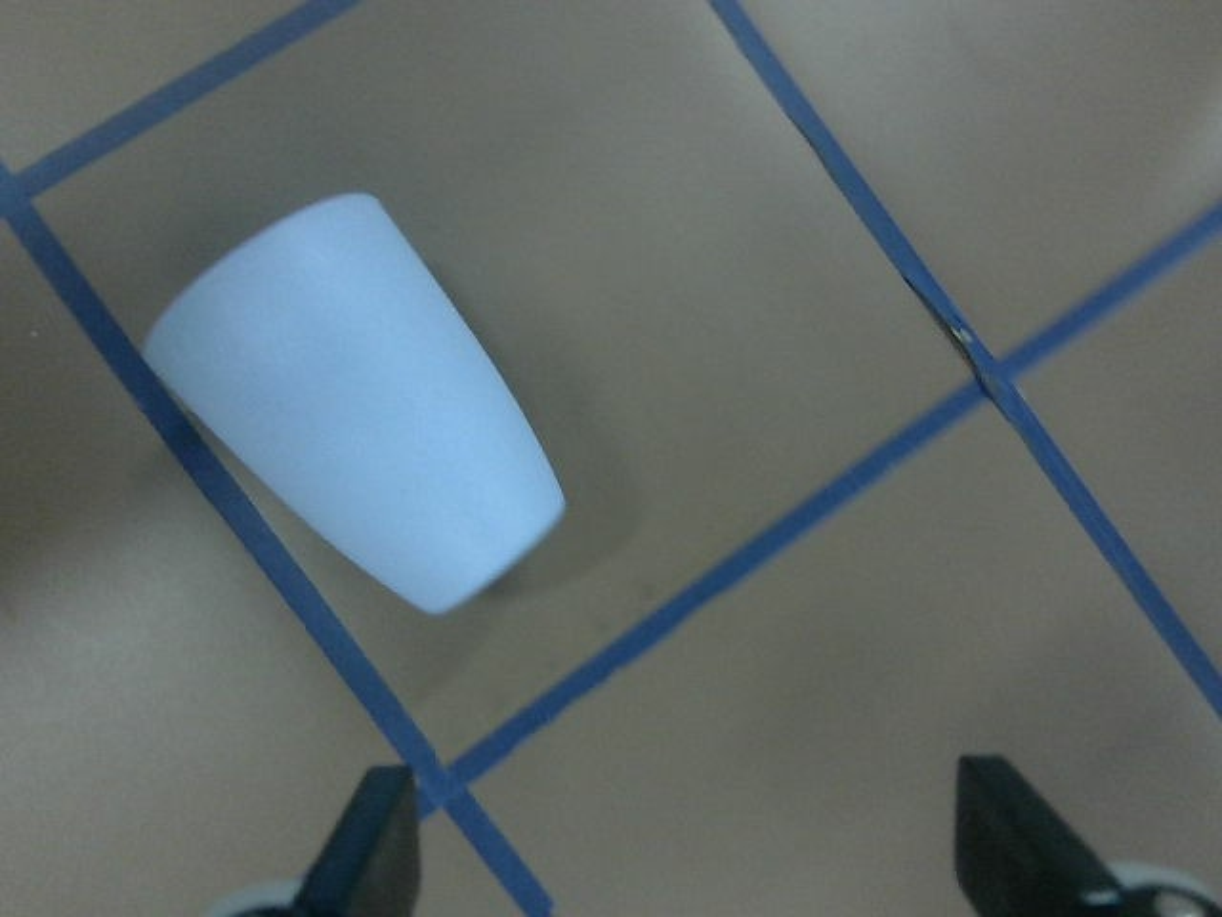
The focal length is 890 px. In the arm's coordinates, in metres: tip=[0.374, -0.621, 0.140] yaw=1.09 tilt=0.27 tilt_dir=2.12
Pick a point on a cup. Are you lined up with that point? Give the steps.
Cup: pixel (319, 352)
Spot straight below the gripper: (597, 685)
Offset right in the image ≈ -0.077 m
Offset up in the image ≈ 0.094 m
Image right, in the arm's axes = (cos(yaw), sin(yaw)) = (cos(1.09), sin(1.09)) = (0.462, 0.887)
Image up, in the arm's axes = (-sin(yaw), cos(yaw)) = (-0.887, 0.462)
Move = offset right * image right + offset up * image up = -0.077 * (0.462, 0.887) + 0.094 * (-0.887, 0.462) = (-0.119, -0.025) m
Target = tip + move = (0.374, -0.621) + (-0.119, -0.025) = (0.255, -0.646) m
Distance to move = sqrt((-0.119)^2 + (-0.025)^2) = 0.122 m
Lined up (within 0.02 m)? 0.122 >= 0.02, so no
